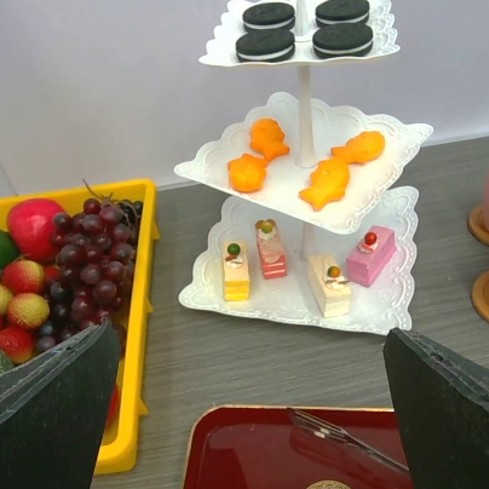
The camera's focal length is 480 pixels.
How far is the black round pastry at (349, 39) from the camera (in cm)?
34.4
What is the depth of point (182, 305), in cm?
54.2
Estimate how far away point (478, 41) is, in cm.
65.0
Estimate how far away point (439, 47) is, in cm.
64.8
